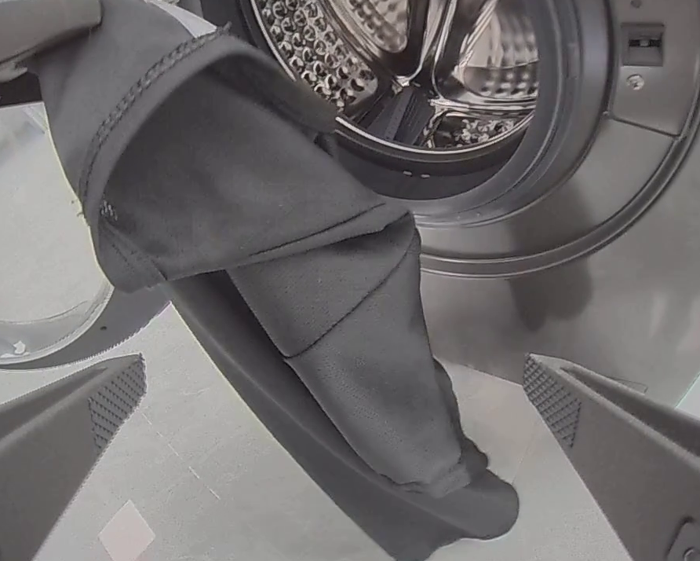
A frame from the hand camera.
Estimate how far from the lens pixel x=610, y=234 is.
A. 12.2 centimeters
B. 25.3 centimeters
B

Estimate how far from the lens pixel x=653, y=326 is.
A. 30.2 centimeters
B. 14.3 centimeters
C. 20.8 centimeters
A

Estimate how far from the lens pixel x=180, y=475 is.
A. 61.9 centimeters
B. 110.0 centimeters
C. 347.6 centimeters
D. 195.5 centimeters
A

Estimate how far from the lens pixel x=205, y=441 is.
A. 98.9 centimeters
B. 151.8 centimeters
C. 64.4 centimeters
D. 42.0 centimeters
C

